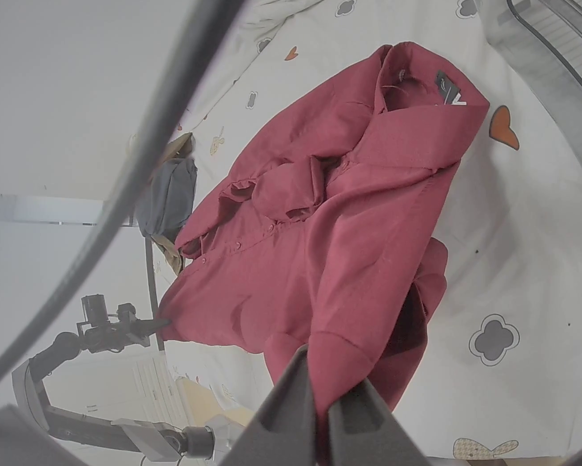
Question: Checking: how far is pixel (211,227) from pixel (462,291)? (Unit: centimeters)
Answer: roughly 46.0 centimeters

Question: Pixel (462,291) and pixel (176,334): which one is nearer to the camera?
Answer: Going with pixel (462,291).

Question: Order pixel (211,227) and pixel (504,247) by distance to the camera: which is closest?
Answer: The closer one is pixel (504,247).

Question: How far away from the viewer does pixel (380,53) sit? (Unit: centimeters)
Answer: 21.9 centimeters.

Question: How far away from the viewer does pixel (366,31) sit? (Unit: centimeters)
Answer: 26.6 centimeters or so.

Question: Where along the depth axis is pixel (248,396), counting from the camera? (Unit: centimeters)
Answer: Estimated at 49.3 centimeters.

